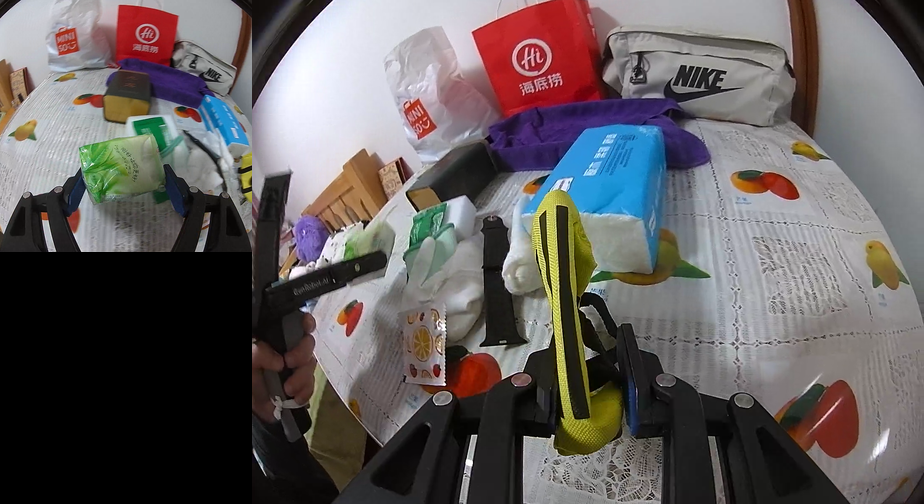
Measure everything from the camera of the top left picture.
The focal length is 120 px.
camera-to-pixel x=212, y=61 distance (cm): 36.0
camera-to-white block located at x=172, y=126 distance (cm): 18.8
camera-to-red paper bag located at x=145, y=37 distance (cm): 35.6
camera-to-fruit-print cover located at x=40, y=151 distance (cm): 16.6
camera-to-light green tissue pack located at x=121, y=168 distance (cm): 8.8
